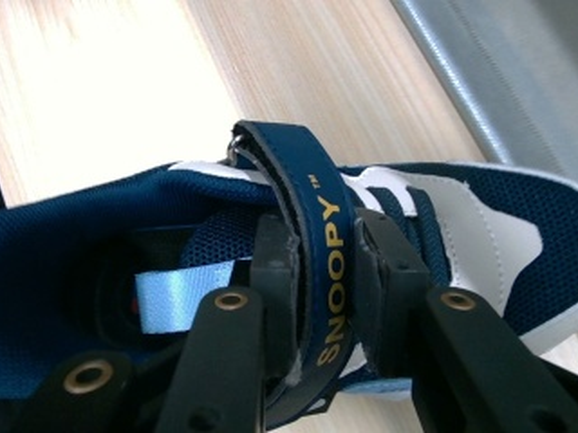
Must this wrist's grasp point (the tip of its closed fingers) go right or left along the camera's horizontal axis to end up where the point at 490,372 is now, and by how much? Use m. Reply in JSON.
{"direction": "right", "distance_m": 0.018}

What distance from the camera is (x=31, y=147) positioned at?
0.716 ft

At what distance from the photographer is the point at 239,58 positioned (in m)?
0.219

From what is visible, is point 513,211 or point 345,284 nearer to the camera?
point 345,284

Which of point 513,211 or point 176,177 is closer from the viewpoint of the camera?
point 176,177

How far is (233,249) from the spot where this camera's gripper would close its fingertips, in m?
0.025

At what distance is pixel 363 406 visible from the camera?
185 mm

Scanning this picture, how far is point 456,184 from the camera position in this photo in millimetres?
138

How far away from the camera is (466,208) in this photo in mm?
131

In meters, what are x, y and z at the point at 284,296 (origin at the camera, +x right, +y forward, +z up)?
(-0.001, 0.073, -0.015)

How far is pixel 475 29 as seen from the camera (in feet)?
0.687

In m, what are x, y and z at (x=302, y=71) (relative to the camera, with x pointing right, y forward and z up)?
(0.007, 0.216, 0.080)

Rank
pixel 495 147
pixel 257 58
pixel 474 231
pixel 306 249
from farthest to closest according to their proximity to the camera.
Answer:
1. pixel 257 58
2. pixel 495 147
3. pixel 474 231
4. pixel 306 249

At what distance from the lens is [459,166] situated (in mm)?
147

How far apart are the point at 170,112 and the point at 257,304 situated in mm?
176

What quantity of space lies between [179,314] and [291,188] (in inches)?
2.01

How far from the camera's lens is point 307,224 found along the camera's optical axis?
0.084 metres

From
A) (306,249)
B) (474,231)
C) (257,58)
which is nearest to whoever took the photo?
(306,249)

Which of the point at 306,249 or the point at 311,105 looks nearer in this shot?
the point at 306,249

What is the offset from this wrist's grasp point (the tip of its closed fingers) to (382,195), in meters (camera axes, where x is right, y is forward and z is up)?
(0.022, 0.016, 0.013)

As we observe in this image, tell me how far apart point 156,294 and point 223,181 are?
0.039 meters

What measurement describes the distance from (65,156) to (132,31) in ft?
0.268

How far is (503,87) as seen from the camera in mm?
203

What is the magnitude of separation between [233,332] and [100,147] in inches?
7.49

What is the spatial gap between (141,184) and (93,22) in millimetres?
183

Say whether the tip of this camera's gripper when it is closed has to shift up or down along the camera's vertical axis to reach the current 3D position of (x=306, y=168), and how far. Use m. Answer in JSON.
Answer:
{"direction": "up", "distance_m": 0.018}

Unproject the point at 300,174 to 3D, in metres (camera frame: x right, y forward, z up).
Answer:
(0.003, 0.090, 0.010)
